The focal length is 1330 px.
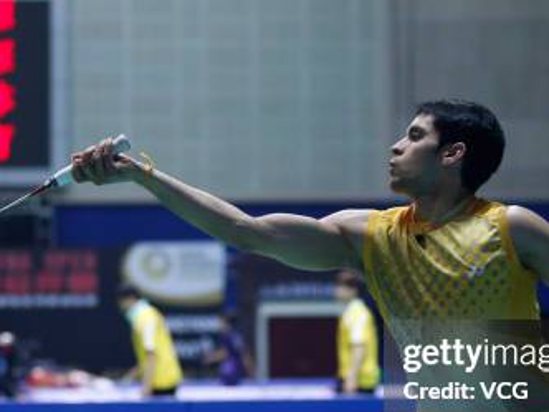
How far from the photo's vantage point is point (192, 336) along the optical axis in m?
24.4

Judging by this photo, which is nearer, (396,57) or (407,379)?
(407,379)

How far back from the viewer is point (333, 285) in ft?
78.9

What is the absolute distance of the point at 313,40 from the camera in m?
27.1

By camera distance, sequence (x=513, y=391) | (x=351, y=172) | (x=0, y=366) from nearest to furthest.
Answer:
(x=513, y=391) → (x=0, y=366) → (x=351, y=172)

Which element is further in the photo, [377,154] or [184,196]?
[377,154]

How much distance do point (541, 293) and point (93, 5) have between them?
10.7m

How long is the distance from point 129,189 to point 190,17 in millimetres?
3716

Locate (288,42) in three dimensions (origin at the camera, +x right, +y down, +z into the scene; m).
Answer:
(0.29, -3.32, 27.14)

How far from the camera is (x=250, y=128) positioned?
88.9 feet

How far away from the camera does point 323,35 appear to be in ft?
89.2

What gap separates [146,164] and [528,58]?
2501 centimetres

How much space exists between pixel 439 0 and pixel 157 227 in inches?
296

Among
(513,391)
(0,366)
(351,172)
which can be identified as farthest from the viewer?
(351,172)

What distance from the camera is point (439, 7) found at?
27804 mm

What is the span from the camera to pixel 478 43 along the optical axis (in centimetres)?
2776

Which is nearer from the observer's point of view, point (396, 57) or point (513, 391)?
point (513, 391)

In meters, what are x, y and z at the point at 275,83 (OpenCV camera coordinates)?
(0.02, -2.48, 27.12)

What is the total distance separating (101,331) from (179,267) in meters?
1.85

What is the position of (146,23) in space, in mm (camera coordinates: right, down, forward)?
(-2603, -3693, 27198)

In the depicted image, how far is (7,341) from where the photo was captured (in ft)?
44.9

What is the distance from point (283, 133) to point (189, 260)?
4043mm

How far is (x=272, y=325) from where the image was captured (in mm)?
24157
